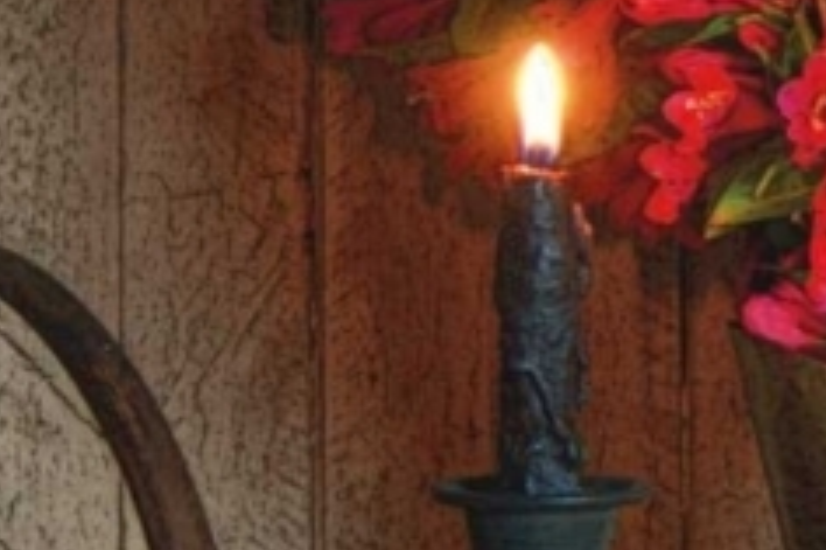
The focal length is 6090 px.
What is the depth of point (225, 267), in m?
1.60
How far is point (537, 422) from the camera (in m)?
1.30
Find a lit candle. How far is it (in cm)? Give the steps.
Position in the image: (540, 299)
Edges: (540, 47), (540, 492)
Apparent size = 492 − 47 = 445 px
Actual size ≈ 9.5 cm
Distance = focal length × actual size / apparent size = 6090 × 9.5 / 445 = 130.0 cm
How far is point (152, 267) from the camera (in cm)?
160.6
